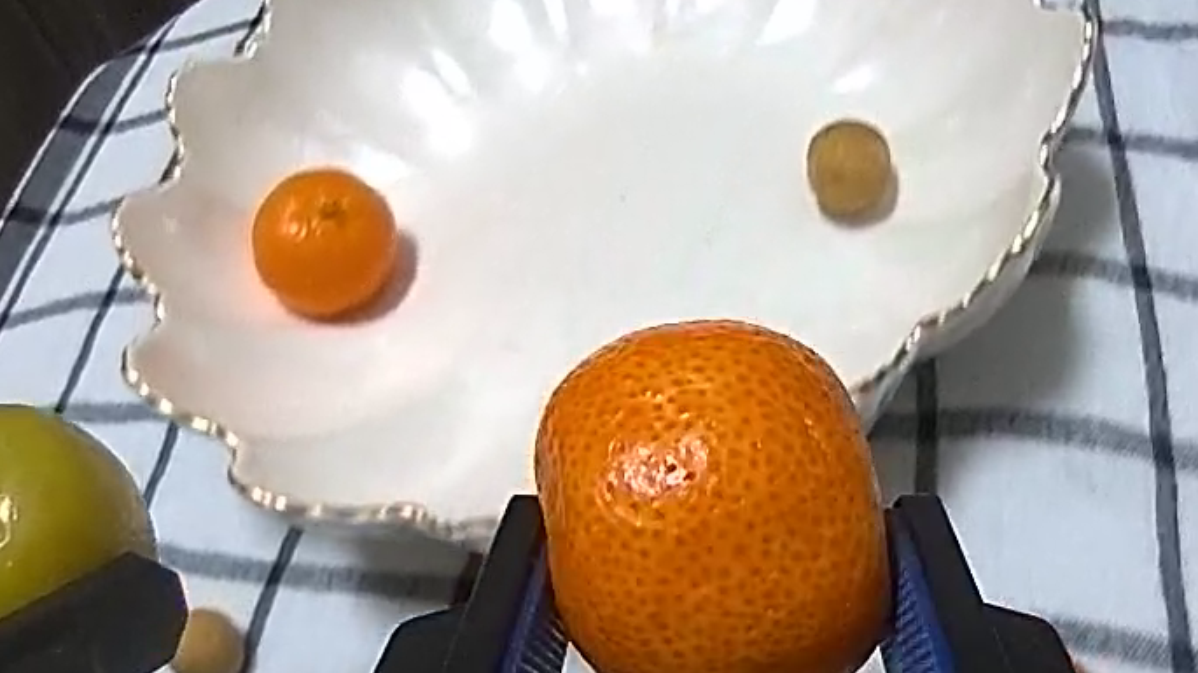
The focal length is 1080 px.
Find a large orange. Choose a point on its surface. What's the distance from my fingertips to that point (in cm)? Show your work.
Where the fingertips would meet: at (735, 531), depth ≈ 12.9 cm
Large orange: at (702, 462), depth ≈ 9.9 cm
Ahead = object depth − fingertip depth = 9.9 − 12.9 = -3.0 cm
Right of the fingertips ≈ -0.3 cm
Down from the fingertips ≈ -1.5 cm
Straight-line distance = √(ahead² + right² + down²) = √((-3.0)² + (-0.3)² + (-1.5)²) = 3.4 cm
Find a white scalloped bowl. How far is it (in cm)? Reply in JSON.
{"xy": [585, 67], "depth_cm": 38.8}
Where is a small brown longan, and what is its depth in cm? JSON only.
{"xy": [847, 161], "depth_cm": 29.9}
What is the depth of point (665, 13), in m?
0.388
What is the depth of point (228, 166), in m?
0.332
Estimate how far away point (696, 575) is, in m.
0.096
